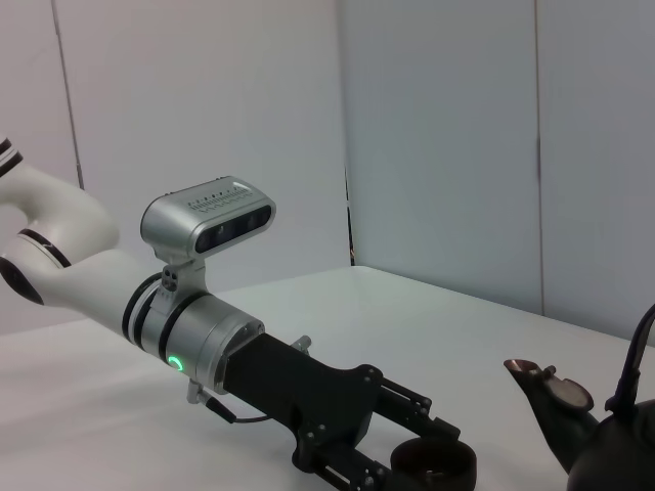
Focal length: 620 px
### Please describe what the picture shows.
The picture shows a white and black robotic arm, fitted with a silver camera and a glowing green light, extending over a white surface in front of pale panels, with part of another dark device at the lower right.

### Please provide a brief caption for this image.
A white robotic arm with a black gripper reaches over a white surface.

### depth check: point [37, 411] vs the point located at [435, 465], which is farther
My answer is point [37, 411].

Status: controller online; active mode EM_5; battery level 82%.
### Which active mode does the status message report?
EM_5

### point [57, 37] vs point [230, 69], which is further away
point [230, 69]

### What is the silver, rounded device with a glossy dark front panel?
A camera

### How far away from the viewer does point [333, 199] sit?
Approximately 101cm.

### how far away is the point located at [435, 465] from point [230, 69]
~67cm

